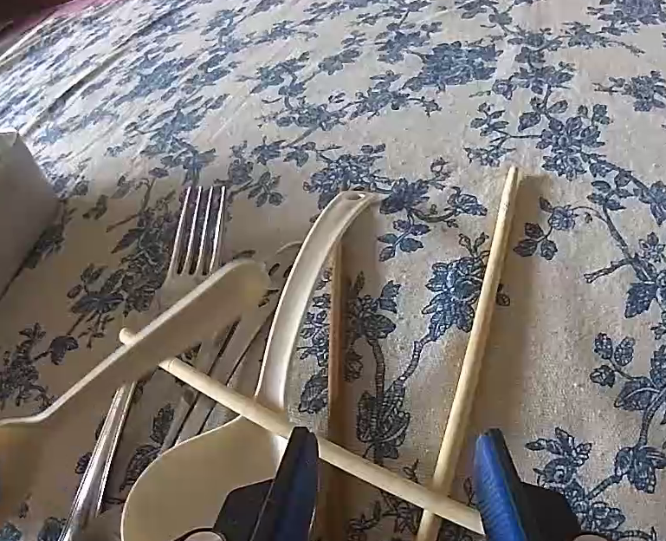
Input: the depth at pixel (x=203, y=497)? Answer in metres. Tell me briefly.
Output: 0.142 meters, roughly.
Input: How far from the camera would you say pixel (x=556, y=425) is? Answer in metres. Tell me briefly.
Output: Around 0.146 meters.
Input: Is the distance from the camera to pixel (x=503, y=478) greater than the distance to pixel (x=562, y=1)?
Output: no
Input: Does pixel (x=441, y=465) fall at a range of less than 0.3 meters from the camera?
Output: yes
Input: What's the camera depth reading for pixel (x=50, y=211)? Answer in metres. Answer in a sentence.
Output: Its depth is about 0.284 meters.
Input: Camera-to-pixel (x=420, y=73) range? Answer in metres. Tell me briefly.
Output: 0.303 meters from the camera.
